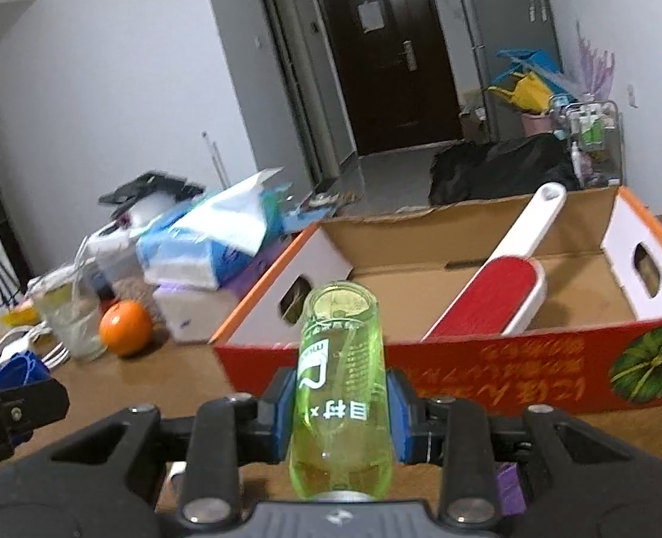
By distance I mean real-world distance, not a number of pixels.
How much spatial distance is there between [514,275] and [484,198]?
1.182 meters

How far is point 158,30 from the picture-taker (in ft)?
8.113

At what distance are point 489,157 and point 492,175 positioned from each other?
6.3 cm

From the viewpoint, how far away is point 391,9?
404.8 cm

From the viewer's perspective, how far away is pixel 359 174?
161.55 inches

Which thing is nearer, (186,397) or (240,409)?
(240,409)

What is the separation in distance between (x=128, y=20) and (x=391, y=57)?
2.749m

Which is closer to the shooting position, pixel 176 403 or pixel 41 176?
pixel 176 403

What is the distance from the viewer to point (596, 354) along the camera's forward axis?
0.220m

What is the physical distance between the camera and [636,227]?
0.328 meters

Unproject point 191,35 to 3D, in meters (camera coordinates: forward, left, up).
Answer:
(2.461, 0.885, 1.463)

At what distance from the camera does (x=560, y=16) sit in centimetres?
211.0

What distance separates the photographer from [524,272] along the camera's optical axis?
0.321 meters

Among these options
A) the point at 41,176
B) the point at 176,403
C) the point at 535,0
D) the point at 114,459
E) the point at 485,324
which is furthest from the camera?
the point at 41,176

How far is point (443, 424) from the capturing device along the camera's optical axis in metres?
0.095

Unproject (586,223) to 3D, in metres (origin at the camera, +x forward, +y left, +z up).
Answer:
(0.403, -0.259, 0.047)

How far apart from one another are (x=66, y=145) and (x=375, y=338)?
12.212ft

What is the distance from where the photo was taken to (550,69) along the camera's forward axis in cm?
204.6

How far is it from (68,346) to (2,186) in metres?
4.191

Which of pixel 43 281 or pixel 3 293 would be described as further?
pixel 3 293

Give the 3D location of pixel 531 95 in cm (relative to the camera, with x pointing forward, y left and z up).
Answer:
(221.1, -112.0, 97.6)

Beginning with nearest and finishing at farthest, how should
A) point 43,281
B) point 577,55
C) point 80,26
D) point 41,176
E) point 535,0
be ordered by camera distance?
point 43,281 → point 577,55 → point 535,0 → point 80,26 → point 41,176

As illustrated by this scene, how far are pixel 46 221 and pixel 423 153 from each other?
11.970 ft
